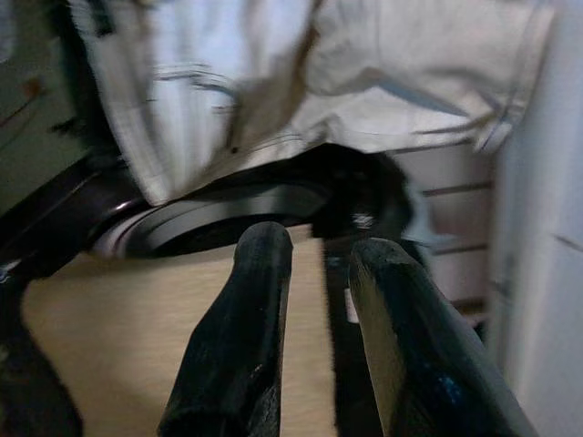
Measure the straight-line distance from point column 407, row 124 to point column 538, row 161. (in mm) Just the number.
103
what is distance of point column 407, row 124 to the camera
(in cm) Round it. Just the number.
31
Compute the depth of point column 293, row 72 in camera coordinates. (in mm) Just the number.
333
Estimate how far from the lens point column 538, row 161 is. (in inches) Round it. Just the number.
11
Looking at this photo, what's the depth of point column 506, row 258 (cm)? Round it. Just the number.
35
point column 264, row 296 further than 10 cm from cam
no
